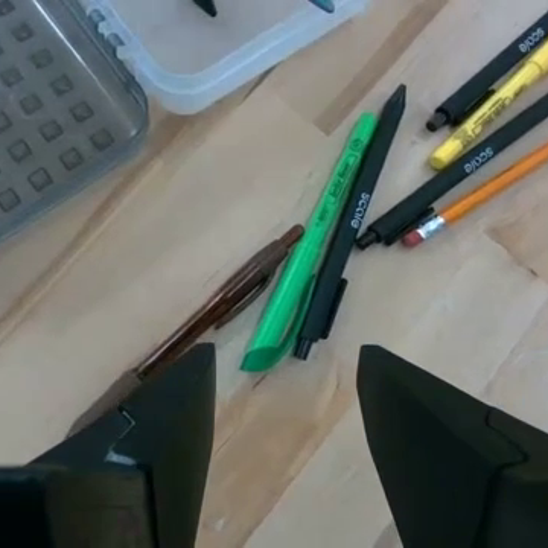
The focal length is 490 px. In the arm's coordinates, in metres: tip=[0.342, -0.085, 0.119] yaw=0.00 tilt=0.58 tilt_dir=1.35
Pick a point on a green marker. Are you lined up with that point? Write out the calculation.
Green marker: at (274, 337)
Spot straight below the gripper: (230, 376)
Offset right in the image ≈ 0.019 m
Offset up in the image ≈ 0.016 m
Image right, in the arm's axes = (cos(yaw), sin(yaw)) = (cos(0.00), sin(0.00)) = (1.000, 0.000)
Image up, in the arm's axes = (-sin(yaw), cos(yaw)) = (0.000, 1.000)
Move = offset right × image right + offset up × image up = 0.019 × (1.000, 0.000) + 0.016 × (0.000, 1.000) = (0.019, 0.016) m
Goal = tip + move = (0.342, -0.085) + (0.019, 0.016) = (0.361, -0.069) m
Distance to move = √(0.019² + 0.016²) = 0.025 m
Lined up (within 0.02 m)? 0.025 ≥ 0.02, so no
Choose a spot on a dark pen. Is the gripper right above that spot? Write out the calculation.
Dark pen: at (332, 283)
Spot straight below the gripper: (230, 376)
Offset right in the image ≈ 0.046 m
Offset up in the image ≈ 0.041 m
Image right, in the arm's axes = (cos(yaw), sin(yaw)) = (cos(0.00), sin(0.00)) = (1.000, 0.000)
Image up, in the arm's axes = (-sin(yaw), cos(yaw)) = (0.000, 1.000)
Move = offset right × image right + offset up × image up = 0.046 × (1.000, 0.000) + 0.041 × (0.000, 1.000) = (0.046, 0.041) m
Goal = tip + move = (0.342, -0.085) + (0.046, 0.041) = (0.388, -0.044) m
Distance to move = √(0.046² + 0.041²) = 0.062 m
Lined up (within 0.02 m)? 0.062 ≥ 0.02, so no
